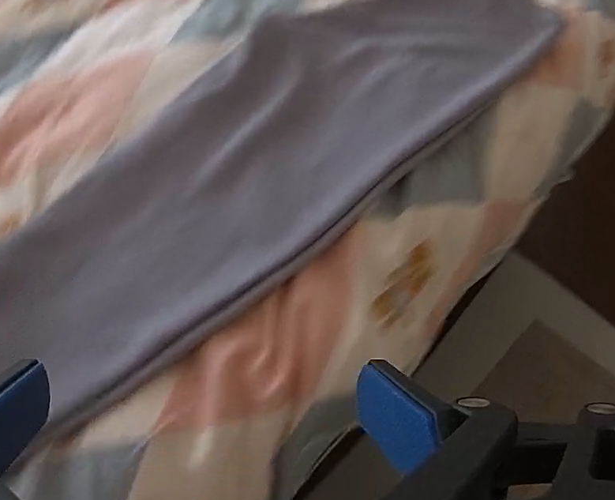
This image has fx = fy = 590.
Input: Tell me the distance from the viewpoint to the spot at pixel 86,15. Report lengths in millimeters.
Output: 601mm
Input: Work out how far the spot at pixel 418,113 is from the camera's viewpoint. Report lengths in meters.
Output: 0.492m
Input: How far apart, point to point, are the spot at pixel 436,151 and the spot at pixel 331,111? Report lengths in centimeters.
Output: 9.4cm
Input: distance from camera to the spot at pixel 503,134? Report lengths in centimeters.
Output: 52.7cm
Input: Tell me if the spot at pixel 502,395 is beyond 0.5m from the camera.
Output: yes
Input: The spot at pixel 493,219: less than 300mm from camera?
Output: no
